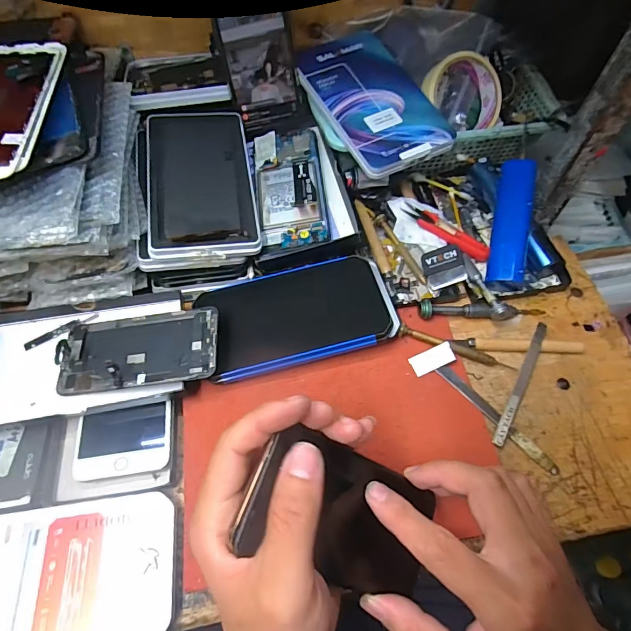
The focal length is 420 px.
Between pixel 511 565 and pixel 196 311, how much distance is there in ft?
0.966

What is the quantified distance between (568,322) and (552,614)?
0.916ft

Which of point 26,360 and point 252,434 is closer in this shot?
point 252,434

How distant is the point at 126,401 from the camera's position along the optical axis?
0.350 metres

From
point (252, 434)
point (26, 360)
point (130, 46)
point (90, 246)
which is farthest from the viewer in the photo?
point (130, 46)

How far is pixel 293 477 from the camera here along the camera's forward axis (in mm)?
201

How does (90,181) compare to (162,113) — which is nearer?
(90,181)

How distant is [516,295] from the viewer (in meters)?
0.420

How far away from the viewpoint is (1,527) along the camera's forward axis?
309 millimetres

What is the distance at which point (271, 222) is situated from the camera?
16.14 inches

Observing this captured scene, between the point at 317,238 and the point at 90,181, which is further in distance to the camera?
the point at 317,238

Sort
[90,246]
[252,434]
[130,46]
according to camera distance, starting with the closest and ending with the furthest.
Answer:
[252,434] < [90,246] < [130,46]

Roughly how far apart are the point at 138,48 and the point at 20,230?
0.310 meters

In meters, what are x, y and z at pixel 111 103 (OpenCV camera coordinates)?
(-0.180, -0.188, 0.372)

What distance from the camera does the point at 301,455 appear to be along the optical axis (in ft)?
0.679

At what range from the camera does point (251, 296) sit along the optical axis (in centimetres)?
40.2

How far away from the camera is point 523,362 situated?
0.382m

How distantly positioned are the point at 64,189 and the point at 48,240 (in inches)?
1.56

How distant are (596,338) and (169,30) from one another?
56.3cm

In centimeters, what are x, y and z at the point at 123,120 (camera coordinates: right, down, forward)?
(-17.0, -17.2, 37.1)

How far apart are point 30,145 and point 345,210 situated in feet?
0.867

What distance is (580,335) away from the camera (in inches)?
15.81

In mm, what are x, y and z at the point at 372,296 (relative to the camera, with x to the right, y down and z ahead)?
(54, -18, 397)
